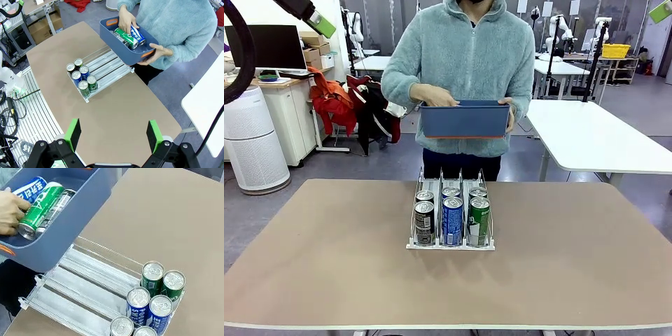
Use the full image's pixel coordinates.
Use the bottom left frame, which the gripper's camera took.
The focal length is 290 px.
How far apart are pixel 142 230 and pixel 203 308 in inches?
12.18

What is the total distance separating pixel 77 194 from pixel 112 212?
42.1 centimetres

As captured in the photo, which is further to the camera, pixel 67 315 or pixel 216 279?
pixel 216 279

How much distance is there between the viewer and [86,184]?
0.53 m

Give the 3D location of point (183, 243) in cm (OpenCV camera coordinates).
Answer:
(22.0, -2.8, 85.5)

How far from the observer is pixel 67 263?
82.2 cm

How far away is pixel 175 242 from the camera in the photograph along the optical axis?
2.817 feet

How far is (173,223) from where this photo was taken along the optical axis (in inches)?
35.55

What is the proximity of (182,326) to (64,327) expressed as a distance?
309 millimetres

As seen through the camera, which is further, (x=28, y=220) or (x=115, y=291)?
(x=115, y=291)

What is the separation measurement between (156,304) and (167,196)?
19.77 inches

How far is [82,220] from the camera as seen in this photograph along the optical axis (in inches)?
22.48

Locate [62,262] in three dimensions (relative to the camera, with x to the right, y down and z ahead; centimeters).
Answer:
(-14.6, 2.9, 82.4)

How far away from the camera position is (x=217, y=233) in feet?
2.88

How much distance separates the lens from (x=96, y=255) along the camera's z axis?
33.02 inches

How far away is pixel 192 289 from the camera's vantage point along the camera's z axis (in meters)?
0.77

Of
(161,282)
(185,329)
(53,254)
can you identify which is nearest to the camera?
(53,254)
